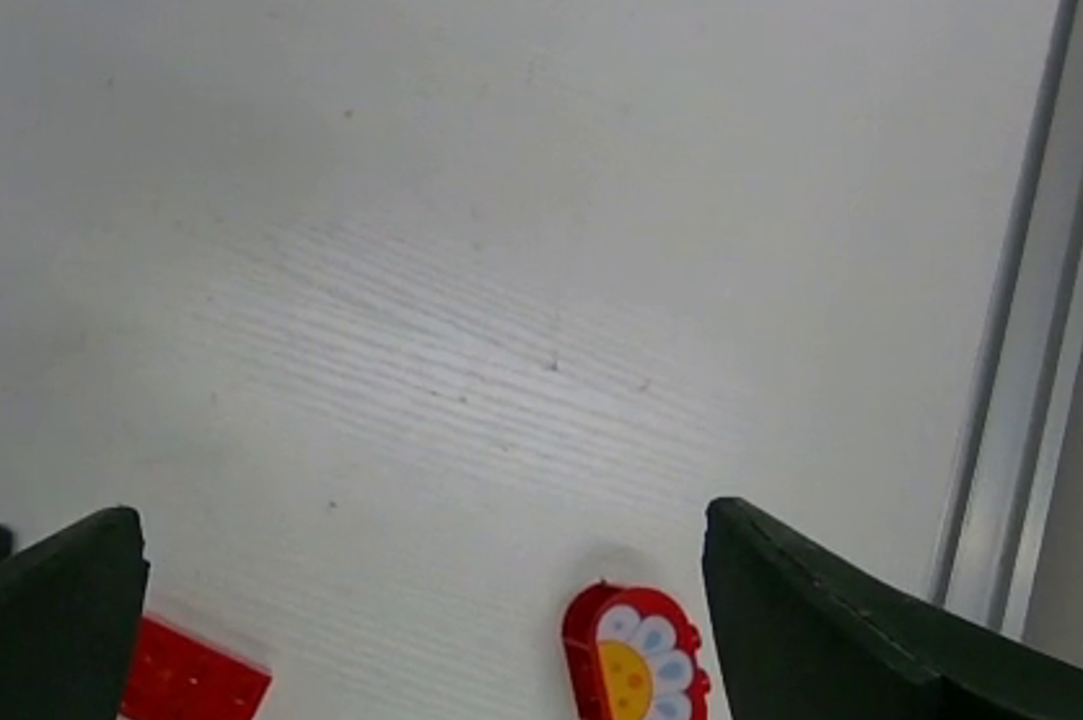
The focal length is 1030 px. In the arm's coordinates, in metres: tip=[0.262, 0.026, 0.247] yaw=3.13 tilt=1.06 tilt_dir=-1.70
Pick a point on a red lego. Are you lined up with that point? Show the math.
Red lego: at (198, 695)
Spot straight below the gripper: (313, 555)
Offset right in the image ≈ -0.038 m
Offset up in the image ≈ -0.046 m
Image right, in the arm's axes = (cos(yaw), sin(yaw)) = (cos(3.13), sin(3.13)) = (-1.000, 0.012)
Image up, in the arm's axes = (-sin(yaw), cos(yaw)) = (-0.012, -1.000)
Move = offset right · image right + offset up · image up = -0.038 · (-1.000, 0.012) + (-0.046) · (-0.012, -1.000) = (0.039, 0.046) m
New position = tip + move = (0.262, 0.026) + (0.039, 0.046) = (0.301, 0.072) m
Length of the move = √(0.039² + 0.046²) = 0.060 m
Lined up (within 0.02 m)? 0.060 ≥ 0.02, so no
